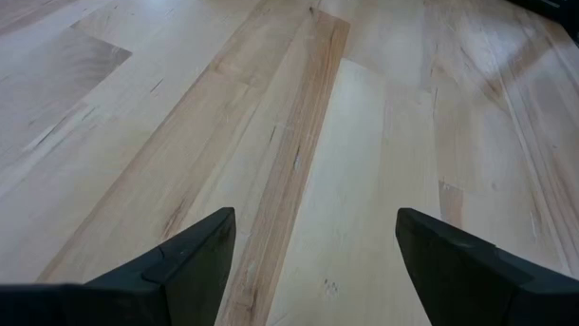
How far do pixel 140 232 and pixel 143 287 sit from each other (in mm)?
99

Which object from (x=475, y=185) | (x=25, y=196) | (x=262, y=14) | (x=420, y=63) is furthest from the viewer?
(x=420, y=63)

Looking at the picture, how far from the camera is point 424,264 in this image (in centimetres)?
8.8

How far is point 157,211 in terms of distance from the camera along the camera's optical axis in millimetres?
152

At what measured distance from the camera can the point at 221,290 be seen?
0.299ft

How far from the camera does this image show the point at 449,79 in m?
0.319

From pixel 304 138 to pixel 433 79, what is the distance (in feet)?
0.587

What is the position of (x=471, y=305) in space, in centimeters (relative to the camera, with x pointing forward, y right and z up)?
(6.9, 4.2, -3.3)

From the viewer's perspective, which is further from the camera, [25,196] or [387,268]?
[387,268]

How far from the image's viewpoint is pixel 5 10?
0.658 feet

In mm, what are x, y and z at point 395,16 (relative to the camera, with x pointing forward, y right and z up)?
(372, 128, 177)

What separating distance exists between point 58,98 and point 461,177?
0.273m

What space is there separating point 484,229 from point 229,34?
242 mm

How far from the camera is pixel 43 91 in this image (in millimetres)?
173

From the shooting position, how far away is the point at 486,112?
300mm

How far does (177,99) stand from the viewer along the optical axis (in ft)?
0.646

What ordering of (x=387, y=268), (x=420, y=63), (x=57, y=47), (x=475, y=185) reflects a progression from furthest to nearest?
(x=420, y=63), (x=475, y=185), (x=57, y=47), (x=387, y=268)

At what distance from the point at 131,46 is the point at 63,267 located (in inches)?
6.02

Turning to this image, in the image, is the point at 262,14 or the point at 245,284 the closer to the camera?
the point at 245,284

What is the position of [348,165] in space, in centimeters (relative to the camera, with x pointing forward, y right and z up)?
(20.7, 4.0, -0.2)

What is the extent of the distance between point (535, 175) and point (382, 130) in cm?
14.7

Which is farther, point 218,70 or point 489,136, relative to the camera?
point 489,136

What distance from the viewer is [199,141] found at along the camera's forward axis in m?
0.183
